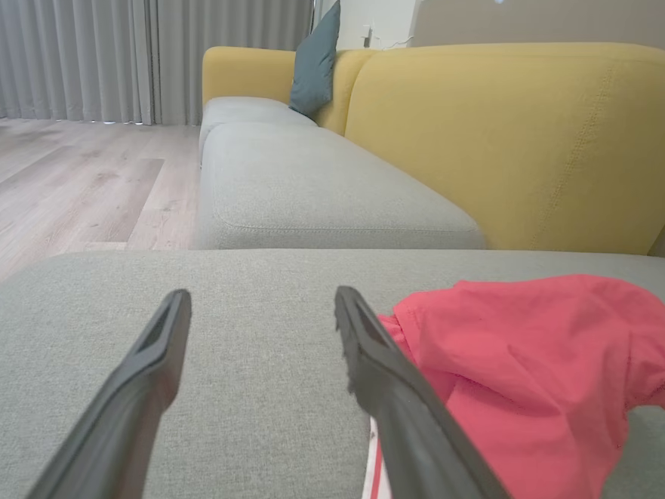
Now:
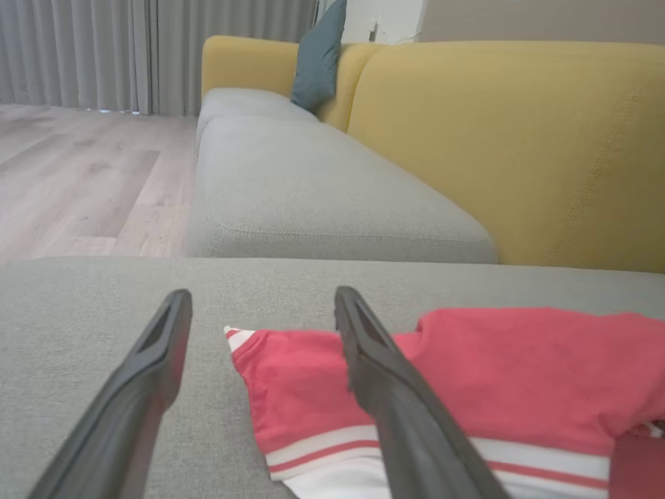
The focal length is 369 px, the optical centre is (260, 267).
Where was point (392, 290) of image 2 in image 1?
[381, 270]
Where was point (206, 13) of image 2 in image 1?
[205, 25]
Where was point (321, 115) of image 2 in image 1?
[318, 120]
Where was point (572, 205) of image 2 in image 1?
[552, 194]
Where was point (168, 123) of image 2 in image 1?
[171, 132]
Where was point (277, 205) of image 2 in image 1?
[278, 203]
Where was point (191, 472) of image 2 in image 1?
[211, 405]
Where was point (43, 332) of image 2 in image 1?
[80, 308]
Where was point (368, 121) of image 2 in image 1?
[364, 123]
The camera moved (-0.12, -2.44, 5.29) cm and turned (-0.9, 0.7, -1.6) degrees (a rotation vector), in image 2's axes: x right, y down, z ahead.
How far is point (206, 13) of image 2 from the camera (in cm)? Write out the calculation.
In image 1: (205, 25)
Lens distortion: small
Without the rotation = (205, 25) rotated by (0.9, -0.7, 1.6) degrees = (207, 15)
Parallax in y = 15 - 13 = 2 px, too small to triangulate
Depth by eye ≈ 310.8 cm
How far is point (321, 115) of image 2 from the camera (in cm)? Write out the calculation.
In image 1: (318, 120)
Lens distortion: small
Without the rotation = (318, 120) rotated by (0.9, -0.7, 1.6) degrees = (318, 115)
Parallax in x = 318 - 321 = -3 px, too small to triangulate
Depth by eye ≈ 183.1 cm
